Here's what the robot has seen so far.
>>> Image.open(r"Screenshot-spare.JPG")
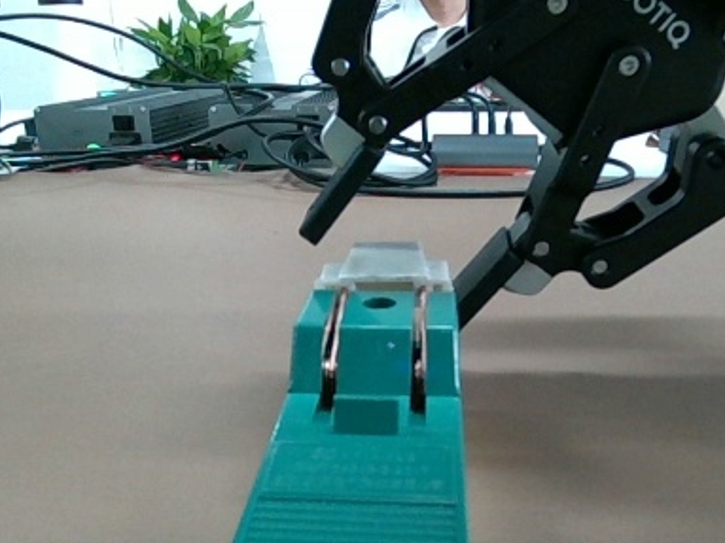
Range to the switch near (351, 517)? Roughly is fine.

14 centimetres

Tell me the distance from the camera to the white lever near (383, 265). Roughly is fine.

22 centimetres

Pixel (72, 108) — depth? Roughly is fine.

73 centimetres

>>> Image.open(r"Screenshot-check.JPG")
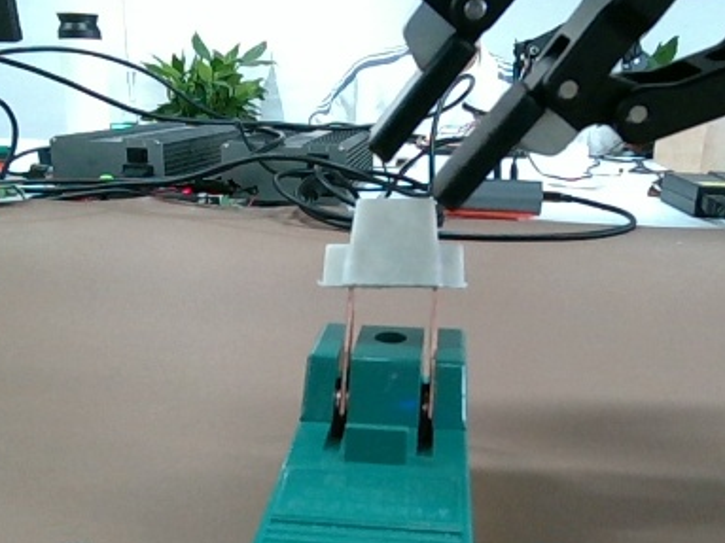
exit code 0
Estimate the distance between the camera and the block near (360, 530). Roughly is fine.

15 centimetres

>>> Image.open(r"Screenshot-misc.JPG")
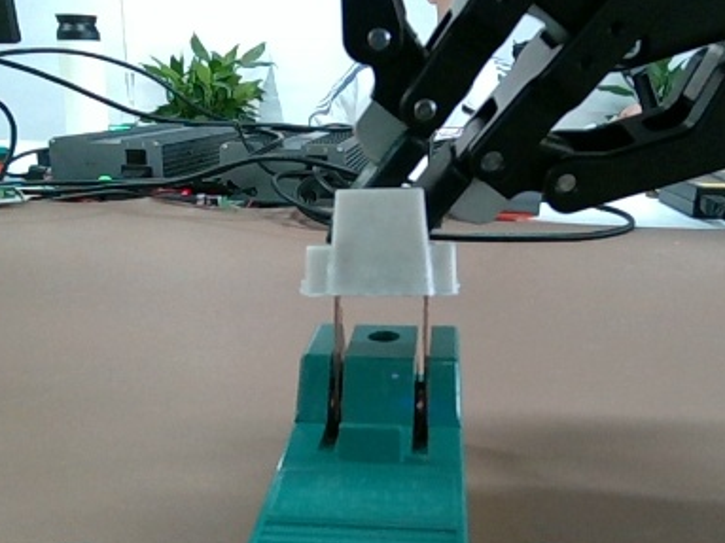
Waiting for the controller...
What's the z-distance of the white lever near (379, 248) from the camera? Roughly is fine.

17 centimetres

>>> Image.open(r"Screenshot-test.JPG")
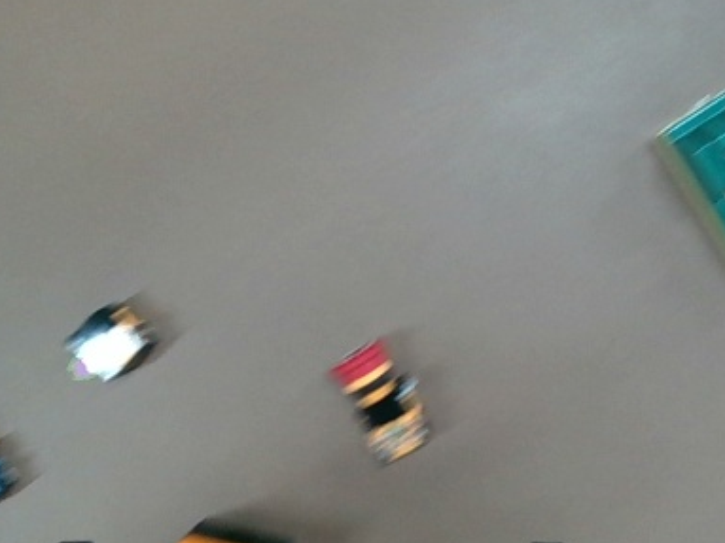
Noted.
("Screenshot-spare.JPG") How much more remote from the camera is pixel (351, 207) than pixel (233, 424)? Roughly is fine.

29 centimetres

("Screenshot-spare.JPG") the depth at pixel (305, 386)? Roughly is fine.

18 centimetres

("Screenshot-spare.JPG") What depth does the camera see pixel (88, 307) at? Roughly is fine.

34 centimetres

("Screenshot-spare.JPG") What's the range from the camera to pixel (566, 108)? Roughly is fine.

21 centimetres

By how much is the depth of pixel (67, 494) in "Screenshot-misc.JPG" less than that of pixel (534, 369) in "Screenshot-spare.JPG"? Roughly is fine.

5 centimetres

